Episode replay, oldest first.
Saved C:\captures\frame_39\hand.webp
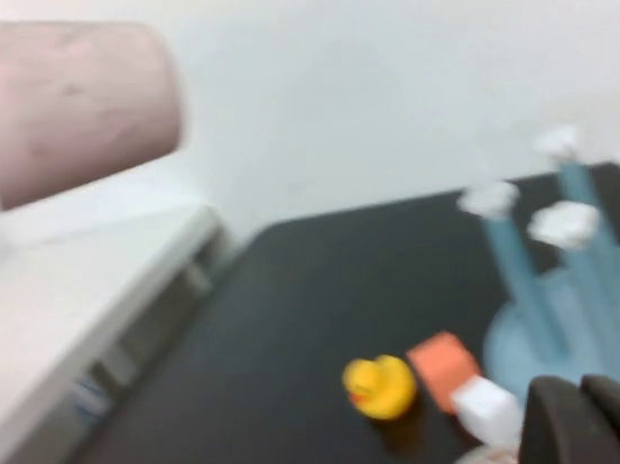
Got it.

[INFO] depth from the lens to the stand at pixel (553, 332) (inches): 18.0
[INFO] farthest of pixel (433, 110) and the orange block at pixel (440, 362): pixel (433, 110)
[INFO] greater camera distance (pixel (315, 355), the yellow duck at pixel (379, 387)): pixel (315, 355)
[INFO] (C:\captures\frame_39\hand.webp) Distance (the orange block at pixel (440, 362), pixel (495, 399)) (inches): 3.0
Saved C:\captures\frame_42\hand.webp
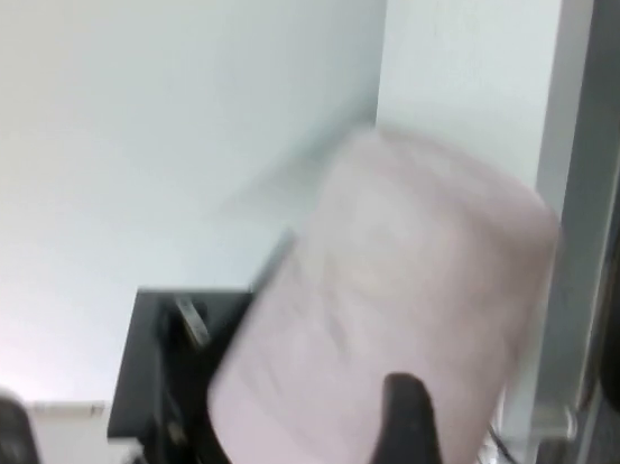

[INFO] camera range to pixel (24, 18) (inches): 40.7
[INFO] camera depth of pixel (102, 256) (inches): 45.7
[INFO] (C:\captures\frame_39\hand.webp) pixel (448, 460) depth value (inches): 17.8
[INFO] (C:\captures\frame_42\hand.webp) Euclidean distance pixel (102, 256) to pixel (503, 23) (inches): 29.1
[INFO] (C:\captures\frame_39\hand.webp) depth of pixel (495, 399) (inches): 15.6
